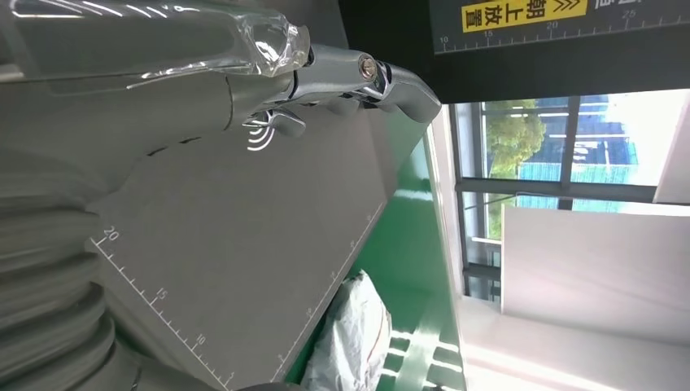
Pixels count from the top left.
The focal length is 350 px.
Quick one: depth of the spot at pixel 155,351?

0.208 meters

